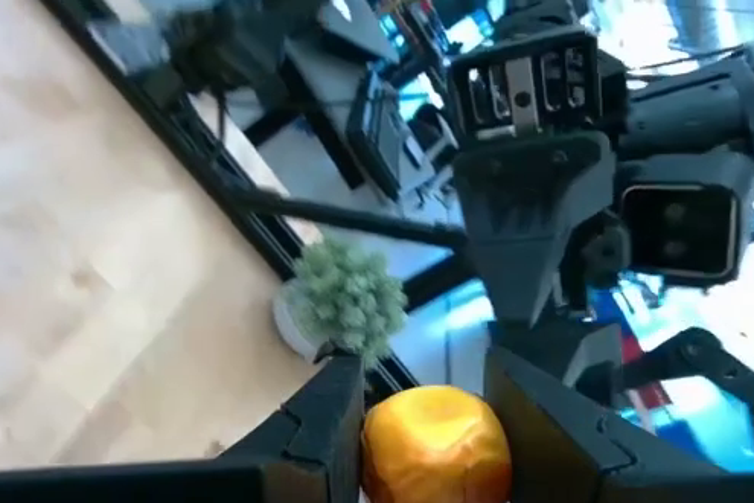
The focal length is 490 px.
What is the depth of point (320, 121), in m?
0.908
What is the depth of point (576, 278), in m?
0.231
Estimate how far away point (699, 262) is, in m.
0.219
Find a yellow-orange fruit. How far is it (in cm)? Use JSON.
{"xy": [436, 474], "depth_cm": 8.4}
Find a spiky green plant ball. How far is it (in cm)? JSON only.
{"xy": [349, 307], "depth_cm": 50.1}
